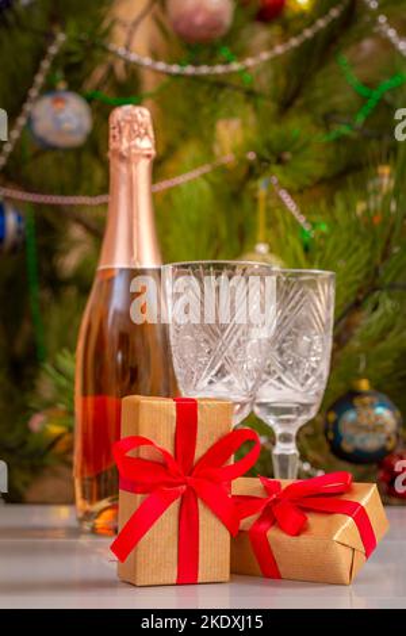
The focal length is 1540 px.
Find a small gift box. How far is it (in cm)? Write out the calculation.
Position in the image: (177, 490)
Edges: (169, 583), (184, 398)
Span in pixels = sqrt((184 - 169)^2 + (583 - 398)^2) = 186 px
Actual span: about 11.4 cm
Depth = focal length * actual span / span in pixels = 1540 * 11.4 / 186 = 94.4 cm
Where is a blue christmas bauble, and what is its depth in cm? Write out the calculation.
Position in the image: (363, 425)
Edges: (355, 463), (367, 380)
Span in pixels = sqrt((367 - 355)^2 + (463 - 380)^2) = 84 px
Actual span: about 7.3 cm
Depth = focal length * actual span / span in pixels = 1540 * 7.3 / 84 = 133.8 cm
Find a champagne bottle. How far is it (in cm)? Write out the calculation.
Position in the image: (111, 321)
Edges: (99, 532), (140, 110)
Span in pixels = sqrt((140 - 99)^2 + (532 - 110)^2) = 424 px
Actual span: about 32.1 cm
Depth = focal length * actual span / span in pixels = 1540 * 32.1 / 424 = 116.6 cm
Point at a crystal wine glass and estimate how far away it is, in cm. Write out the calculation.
Position in the image: (295, 361)
Edges: (279, 478), (311, 269)
Span in pixels = sqrt((311 - 279)^2 + (478 - 269)^2) = 211 px
Actual span: about 15.1 cm
Depth = focal length * actual span / span in pixels = 1540 * 15.1 / 211 = 110.2 cm
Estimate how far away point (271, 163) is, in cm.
151.6
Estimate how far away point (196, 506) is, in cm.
94.5
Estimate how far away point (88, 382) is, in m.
1.180
